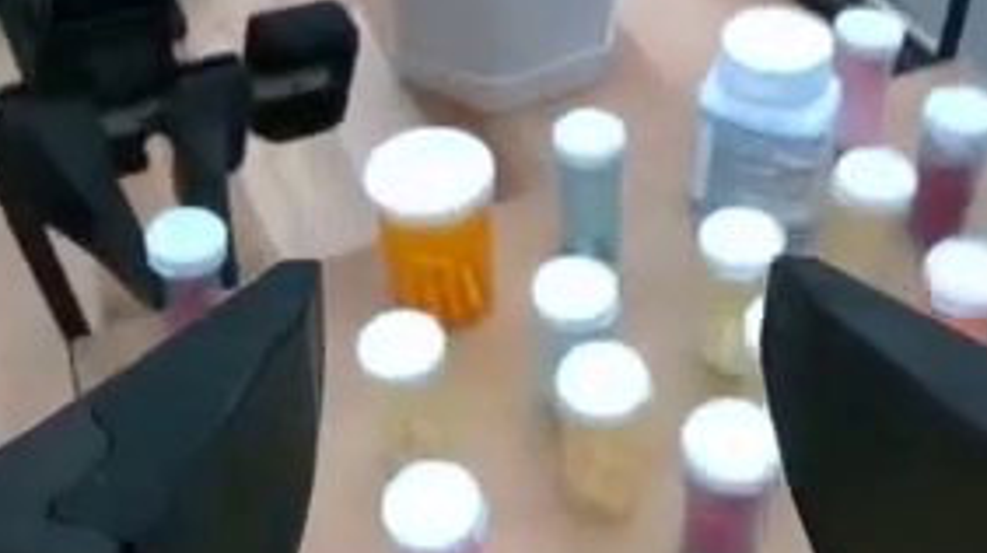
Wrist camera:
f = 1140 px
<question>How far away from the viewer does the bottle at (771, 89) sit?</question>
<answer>I'd say 40.4 centimeters.</answer>
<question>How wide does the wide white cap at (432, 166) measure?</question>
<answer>4.5 centimeters or so.</answer>
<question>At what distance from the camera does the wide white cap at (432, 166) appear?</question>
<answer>Its depth is about 39.8 centimeters.</answer>
